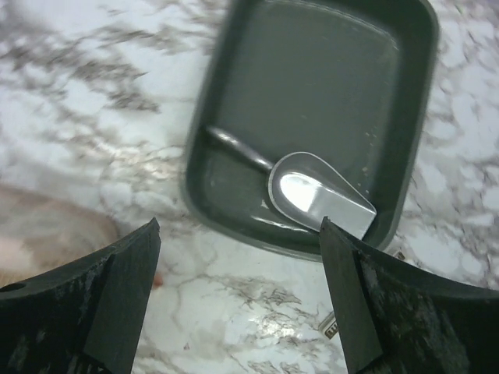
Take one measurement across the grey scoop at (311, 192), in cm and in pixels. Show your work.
Real size ≈ 22.9 cm
Opposite edges: (207, 127), (368, 228)
Apparent size = √((368 − 207)² + (228 − 127)²) = 190 px
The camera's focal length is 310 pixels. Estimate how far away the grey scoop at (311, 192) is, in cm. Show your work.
Depth = focal length × real size ÷ apparent size = 310 × 22.9 ÷ 190 = 37.4 cm
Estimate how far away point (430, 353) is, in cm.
6.2
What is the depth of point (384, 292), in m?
0.079
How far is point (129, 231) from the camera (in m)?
0.388
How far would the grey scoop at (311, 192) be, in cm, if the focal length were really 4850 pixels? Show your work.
Depth = focal length × real size ÷ apparent size = 4850 × 22.9 ÷ 190 = 584.6 cm
